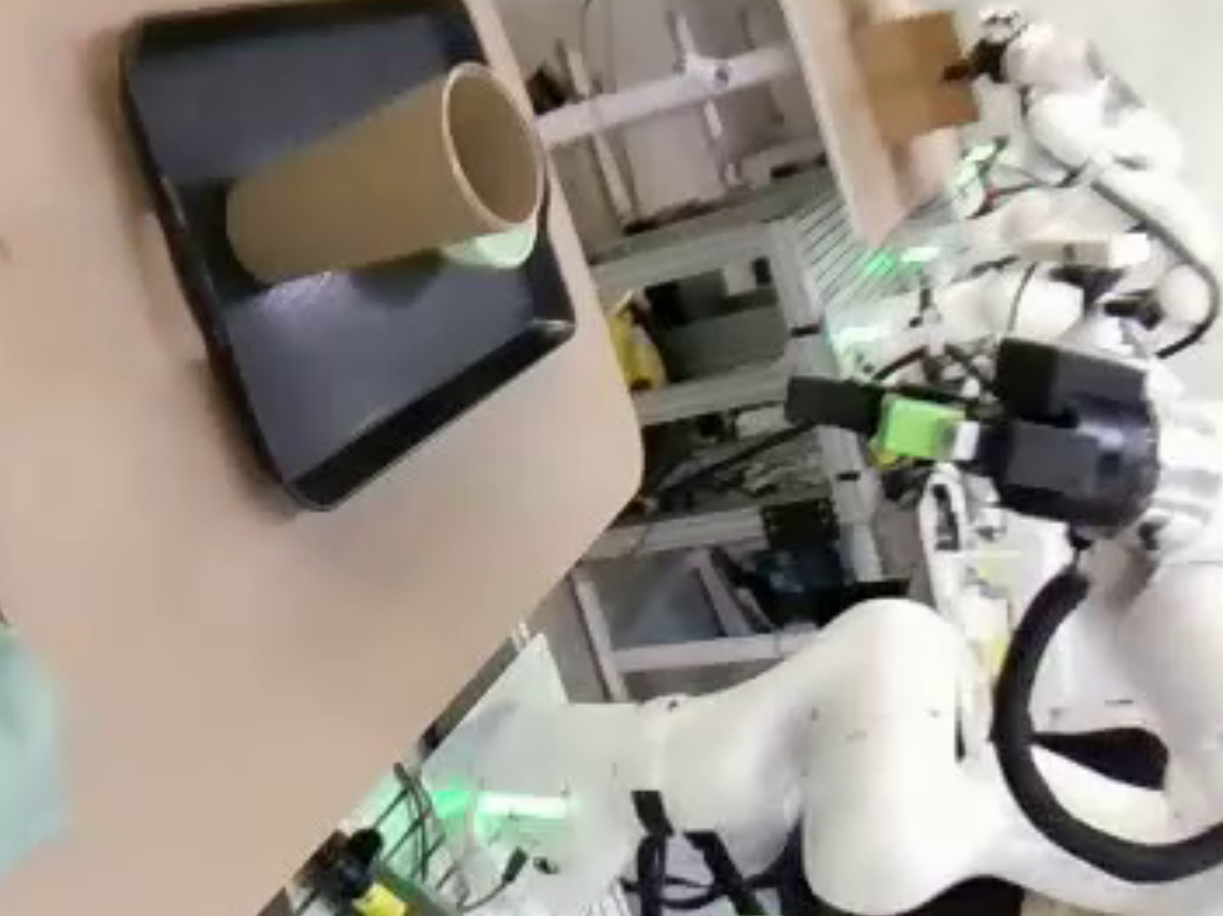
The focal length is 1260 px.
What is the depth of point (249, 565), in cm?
67.1
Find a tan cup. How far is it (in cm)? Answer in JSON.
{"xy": [433, 168], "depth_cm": 57.8}
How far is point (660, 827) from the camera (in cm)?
98.0
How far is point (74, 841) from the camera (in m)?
0.553
